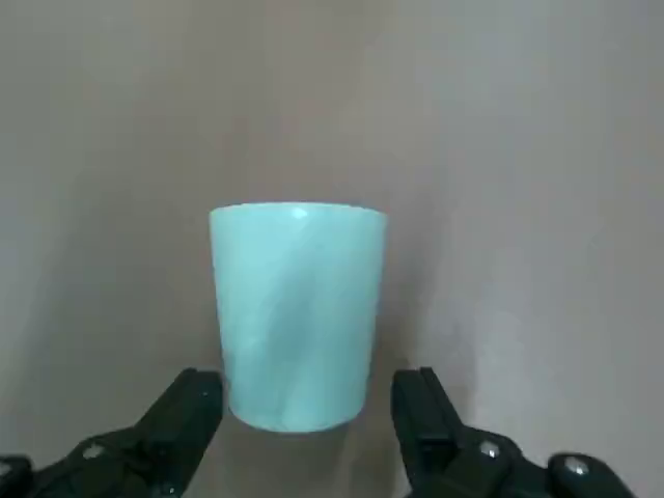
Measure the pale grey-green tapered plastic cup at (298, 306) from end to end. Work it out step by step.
Real span ~ 8.1 cm
Edges: (298, 202), (298, 432)
Apparent span = 432 - 202 = 230 px
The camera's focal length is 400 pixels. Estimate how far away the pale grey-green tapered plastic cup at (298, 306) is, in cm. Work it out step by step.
Distance from the camera = focal length * real span / apparent span = 400 * 8.1 / 230 = 14.1 cm
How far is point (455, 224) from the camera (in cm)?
20.6
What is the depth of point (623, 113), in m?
0.208
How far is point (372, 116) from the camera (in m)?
0.223
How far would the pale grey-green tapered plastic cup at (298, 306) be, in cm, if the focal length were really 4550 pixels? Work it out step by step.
Distance from the camera = focal length * real span / apparent span = 4550 * 8.1 / 230 = 160.2 cm
